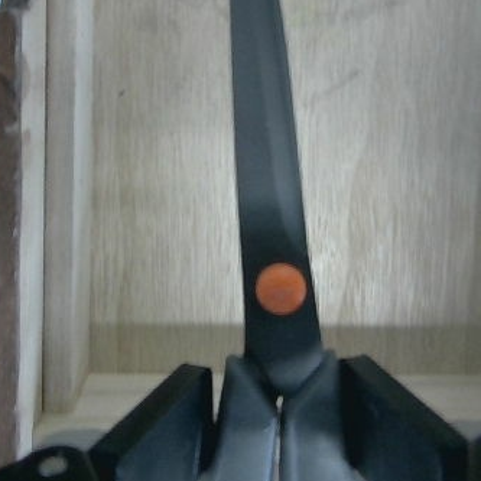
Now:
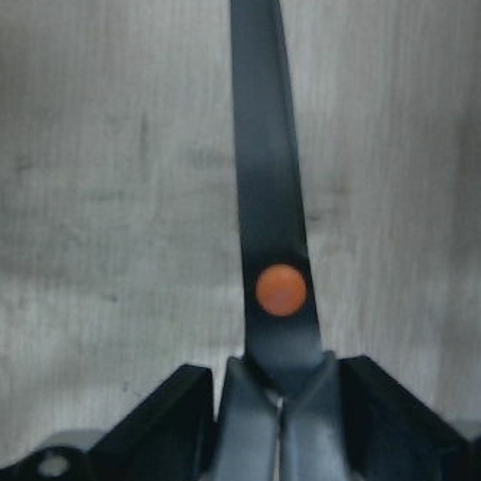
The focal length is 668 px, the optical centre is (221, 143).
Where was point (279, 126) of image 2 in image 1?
moved
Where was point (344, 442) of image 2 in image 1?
on the gripper
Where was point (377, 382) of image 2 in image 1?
on the gripper
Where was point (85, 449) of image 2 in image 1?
on the gripper
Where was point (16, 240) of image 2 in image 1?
out of view
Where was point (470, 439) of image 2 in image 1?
on the gripper
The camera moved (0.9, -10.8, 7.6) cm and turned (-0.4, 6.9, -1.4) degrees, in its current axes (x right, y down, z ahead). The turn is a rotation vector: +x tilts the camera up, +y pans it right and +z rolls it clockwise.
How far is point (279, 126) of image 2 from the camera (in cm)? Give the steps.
Match in image 1: it moved, so can't triangulate
Depth ≈ 13.7 cm
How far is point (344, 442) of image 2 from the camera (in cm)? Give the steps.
Match in image 1: it moves with the camera, so can't triangulate
Depth ≈ 14.2 cm
